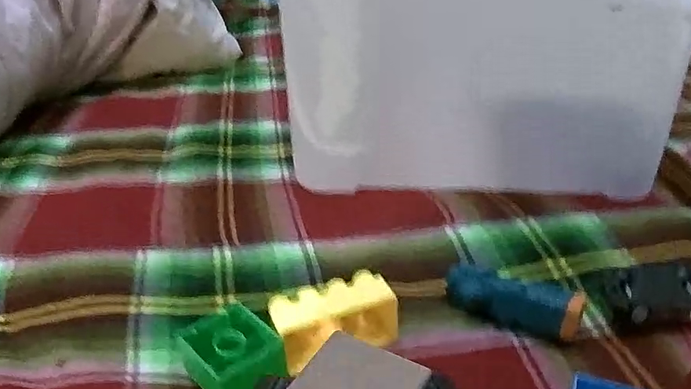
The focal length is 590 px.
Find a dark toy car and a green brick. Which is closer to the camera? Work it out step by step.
Dark toy car: pixel (659, 291), depth ≈ 25.6 cm
Green brick: pixel (228, 354), depth ≈ 21.3 cm
Depths: 21.3 < 25.6
Closer: green brick
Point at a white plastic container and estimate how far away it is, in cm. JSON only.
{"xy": [478, 90], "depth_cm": 31.4}
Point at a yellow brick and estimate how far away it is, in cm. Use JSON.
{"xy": [339, 312], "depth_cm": 22.8}
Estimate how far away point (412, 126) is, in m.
0.33
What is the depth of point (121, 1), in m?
0.45
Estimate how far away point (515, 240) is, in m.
0.31
